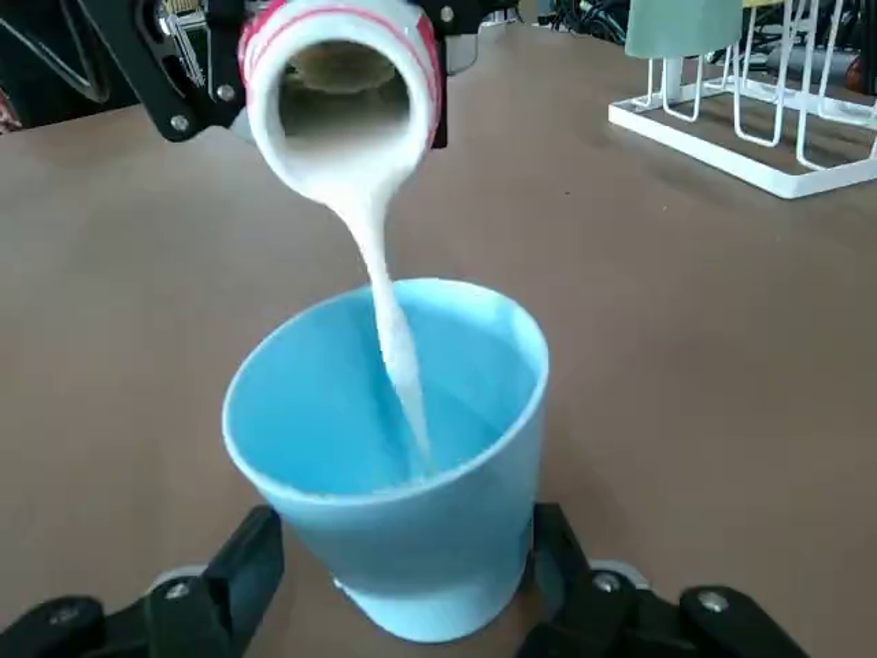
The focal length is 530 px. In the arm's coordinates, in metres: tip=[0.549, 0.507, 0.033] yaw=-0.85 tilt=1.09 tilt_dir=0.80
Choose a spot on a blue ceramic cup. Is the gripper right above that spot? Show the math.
Blue ceramic cup: at (396, 466)
Going straight down, the gripper lands at: (426, 567)
Gap right in the picture ≈ -0.007 m
Gap up in the picture ≈ 0.024 m
Picture right, in the arm's axes = (cos(yaw), sin(yaw)) = (cos(-0.85), sin(-0.85)) = (0.660, -0.751)
Picture up, in the arm's axes = (-sin(yaw), cos(yaw)) = (0.751, 0.660)
Move = gap right × picture right + gap up × picture up = -0.007 × (0.660, -0.751) + 0.024 × (0.751, 0.660) = (0.013, 0.021) m
Target = tip + move = (0.549, 0.507) + (0.013, 0.021) = (0.562, 0.528) m
Length of the move = √(0.013² + 0.021²) = 0.025 m
Lined up (within 0.02 m)? 0.025 ≥ 0.02, so no
